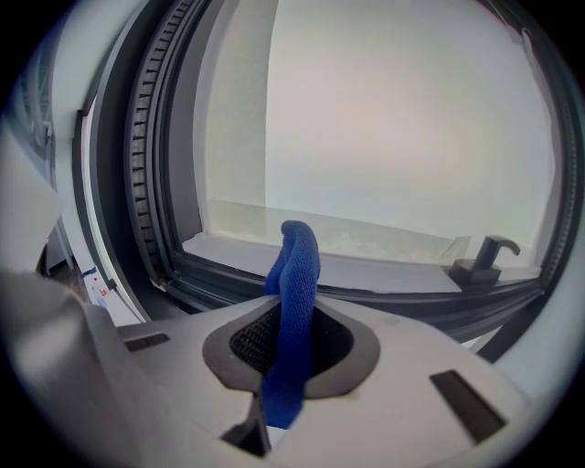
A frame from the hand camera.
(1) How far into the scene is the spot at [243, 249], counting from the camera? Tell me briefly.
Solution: The camera is 15.0 cm from the spot at [243, 249].
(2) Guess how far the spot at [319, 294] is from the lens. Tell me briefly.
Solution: Its depth is about 10.2 cm.
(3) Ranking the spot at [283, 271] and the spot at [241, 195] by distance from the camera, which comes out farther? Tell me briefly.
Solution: The spot at [241, 195] is more distant.
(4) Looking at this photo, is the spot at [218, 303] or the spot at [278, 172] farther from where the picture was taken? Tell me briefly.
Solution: The spot at [278, 172] is further.
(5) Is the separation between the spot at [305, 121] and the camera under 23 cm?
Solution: yes
